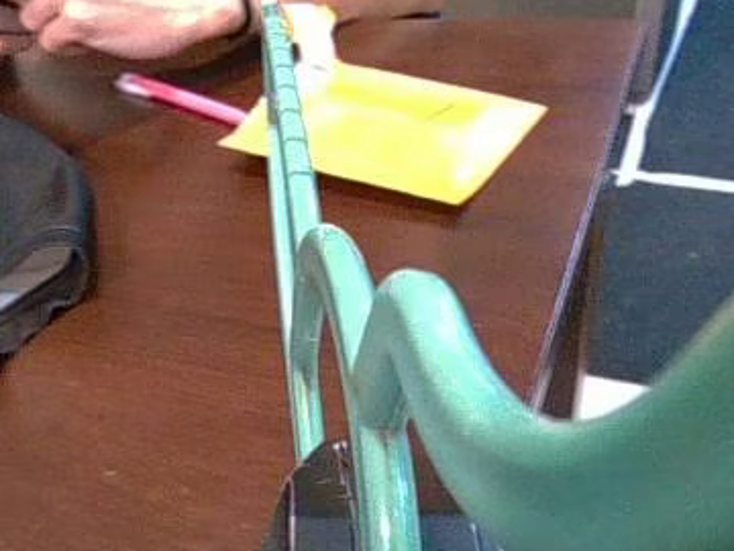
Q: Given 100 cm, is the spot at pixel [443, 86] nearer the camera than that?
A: yes
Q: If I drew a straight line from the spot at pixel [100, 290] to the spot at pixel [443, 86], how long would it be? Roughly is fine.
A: The distance is about 24 cm.
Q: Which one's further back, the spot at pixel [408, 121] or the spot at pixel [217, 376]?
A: It would be the spot at pixel [408, 121].
